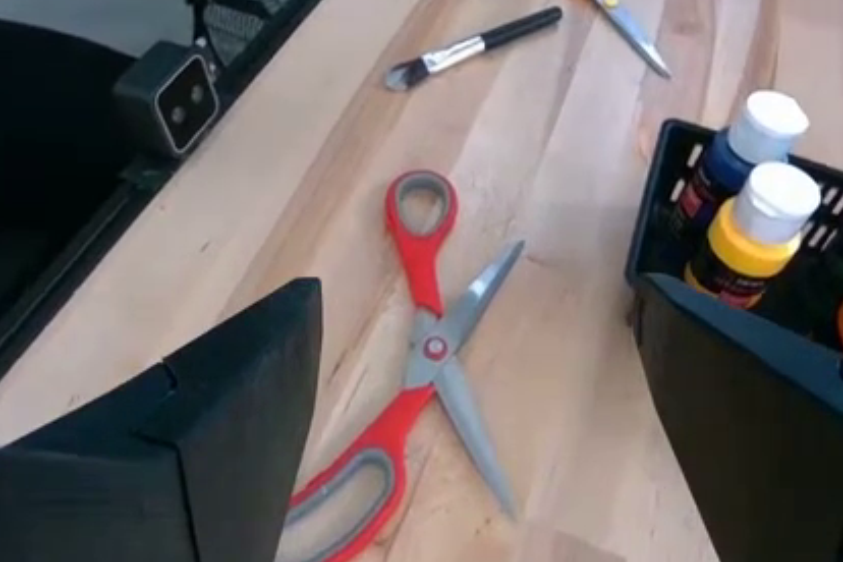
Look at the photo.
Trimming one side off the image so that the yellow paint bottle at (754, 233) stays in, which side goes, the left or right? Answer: Left.
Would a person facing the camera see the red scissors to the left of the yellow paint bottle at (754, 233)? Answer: No.
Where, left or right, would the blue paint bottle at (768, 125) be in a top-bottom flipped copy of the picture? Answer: Right.
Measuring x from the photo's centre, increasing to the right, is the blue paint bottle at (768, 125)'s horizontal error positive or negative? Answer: Positive.
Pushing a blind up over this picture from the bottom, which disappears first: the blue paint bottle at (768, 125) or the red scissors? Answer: The red scissors.
